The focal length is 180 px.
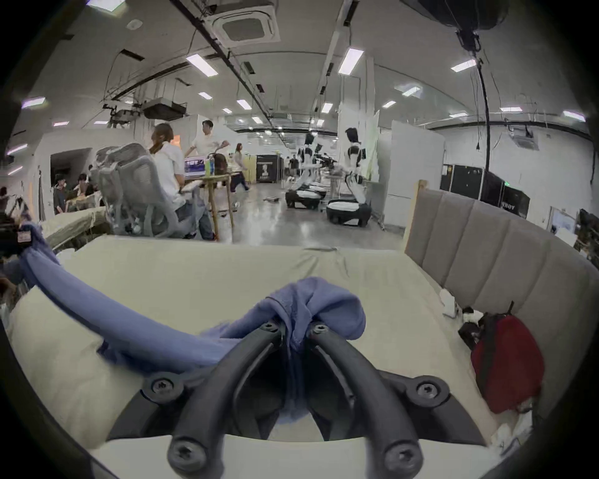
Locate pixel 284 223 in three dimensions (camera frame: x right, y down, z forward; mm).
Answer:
(-238, -251, 2708)

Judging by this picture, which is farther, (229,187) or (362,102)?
(362,102)

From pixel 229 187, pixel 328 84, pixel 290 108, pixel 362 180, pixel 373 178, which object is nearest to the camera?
pixel 229 187

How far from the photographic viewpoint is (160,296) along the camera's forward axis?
16.32 inches

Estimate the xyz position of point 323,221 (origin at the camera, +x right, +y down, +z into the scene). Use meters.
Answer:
(0.387, -0.301, 2.900)

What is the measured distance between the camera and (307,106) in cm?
609.1

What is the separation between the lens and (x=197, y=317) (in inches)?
14.79

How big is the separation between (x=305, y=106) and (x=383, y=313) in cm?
810.7

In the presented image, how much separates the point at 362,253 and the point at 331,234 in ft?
5.302

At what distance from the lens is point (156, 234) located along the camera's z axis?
922 millimetres

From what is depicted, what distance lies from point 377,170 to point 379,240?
1.462 metres

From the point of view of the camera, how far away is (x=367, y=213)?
8.431 feet

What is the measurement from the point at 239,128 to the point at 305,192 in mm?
5823

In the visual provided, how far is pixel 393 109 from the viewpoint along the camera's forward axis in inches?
204.12

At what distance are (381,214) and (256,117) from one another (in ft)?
22.139

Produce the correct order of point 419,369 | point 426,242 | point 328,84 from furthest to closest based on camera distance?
point 328,84
point 426,242
point 419,369

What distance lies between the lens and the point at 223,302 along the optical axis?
1.448 feet

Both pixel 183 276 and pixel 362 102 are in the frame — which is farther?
pixel 362 102

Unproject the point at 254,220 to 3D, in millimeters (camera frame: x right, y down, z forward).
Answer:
(-720, -308, 2786)

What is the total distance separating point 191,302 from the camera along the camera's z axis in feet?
1.378

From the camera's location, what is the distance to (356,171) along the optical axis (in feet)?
8.127

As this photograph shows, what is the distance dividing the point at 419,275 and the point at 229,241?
192.4cm

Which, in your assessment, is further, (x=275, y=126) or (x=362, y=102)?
(x=275, y=126)
